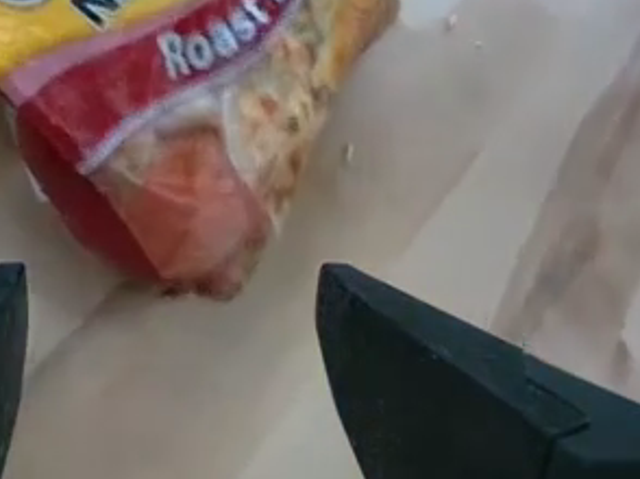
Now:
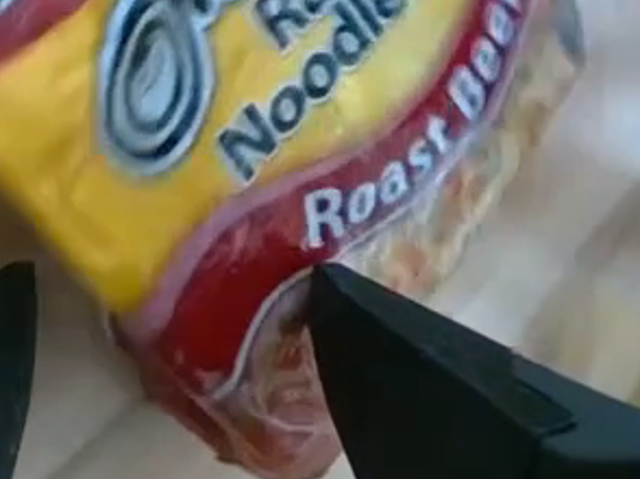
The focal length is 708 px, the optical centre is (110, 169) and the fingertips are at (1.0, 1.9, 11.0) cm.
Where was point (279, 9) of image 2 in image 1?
out of view
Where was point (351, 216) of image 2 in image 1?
[193, 61]
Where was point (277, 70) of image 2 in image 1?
out of view
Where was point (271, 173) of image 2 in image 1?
[119, 23]
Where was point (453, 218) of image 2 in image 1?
[291, 75]
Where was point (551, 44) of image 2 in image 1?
out of view
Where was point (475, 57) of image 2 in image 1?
out of view
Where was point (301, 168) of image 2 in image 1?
[143, 23]
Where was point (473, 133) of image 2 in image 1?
[285, 11]
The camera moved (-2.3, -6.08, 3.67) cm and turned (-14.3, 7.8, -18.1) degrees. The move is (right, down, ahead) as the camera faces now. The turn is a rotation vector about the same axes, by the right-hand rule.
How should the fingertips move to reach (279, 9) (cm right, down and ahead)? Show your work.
Same point in image 1: out of view, so can't triangulate
Depth by eye ≈ 9.5 cm
Right of the camera = (x - centre x) · depth / focal length = (279 - 110) · 9.5 / 708 = 2.3 cm
Down from the camera = (y - centre y) · depth / focal length = (9 - 169) · 9.5 / 708 = -2.1 cm
From the fingertips = (right, down, depth) - fingertips = (2.3, -2.1, 9.5) - (1.0, 1.9, 11.0) = (1.3, -4.0, -1.5) cm
Would the fingertips close on that exact spot? no
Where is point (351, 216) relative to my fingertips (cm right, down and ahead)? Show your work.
Same point in image 1: (193, 61)
Lens distortion: small
Without the rotation = (193, 61) rotated by (14.3, -7.8, 18.1) degrees = (160, -108)
Parallax in y = -108 - 216 = -324 px
Pixels from centre = -108 - 169 = -277 px
Depth = (focal length · move down - pixels from centre · move ahead) / parallax = (708 · (-6.08) - (-277) · 3.67) / (-324) = (-4304.64 - (-1016.59)) / (-324) = -3288.05 / (-324) = 10.1 cm
Right of the camera = (x - centre x) · depth / focal length = (351 - 110) · 10.1 / 708 = 3.4 cm
Down from the camera = (y - centre y) · depth / focal length = (216 - 169) · 10.1 / 708 = 0.7 cm
From the fingertips = (right, down, depth) - fingertips = (3.4, 0.7, 10.1) - (1.0, 1.9, 11.0) = (2.4, -1.2, -0.9) cm
Would the fingertips close on that exact spot? maybe
